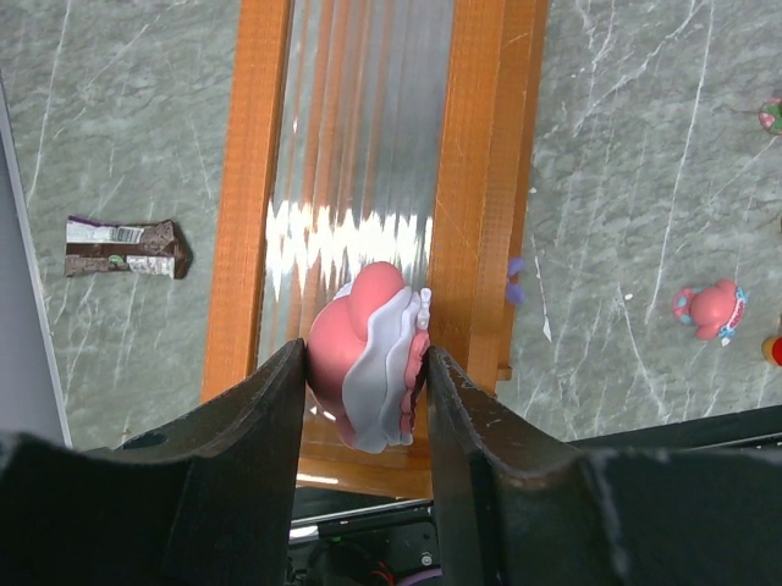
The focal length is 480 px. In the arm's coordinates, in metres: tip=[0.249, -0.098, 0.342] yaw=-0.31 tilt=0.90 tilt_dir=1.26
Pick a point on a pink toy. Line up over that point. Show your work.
Pink toy: pixel (368, 342)
Where the gripper would land: (370, 352)
Error right in the image ~ 0.000 m
Error up in the image ~ 0.005 m
Image right, in the arm's axes = (cos(yaw), sin(yaw)) = (cos(-0.31), sin(-0.31)) = (0.952, -0.305)
Image up, in the arm's axes = (-sin(yaw), cos(yaw)) = (0.305, 0.952)
Move = error right * image right + error up * image up = 0.000 * (0.952, -0.305) + 0.005 * (0.305, 0.952) = (0.002, 0.005) m
Goal = tip + move = (0.249, -0.098) + (0.002, 0.005) = (0.251, -0.093) m
Length of the move = sqrt(0.002**2 + 0.005**2) = 0.005 m
Lined up to begin with (within 0.02 m)? 0.005 < 0.02, so yes
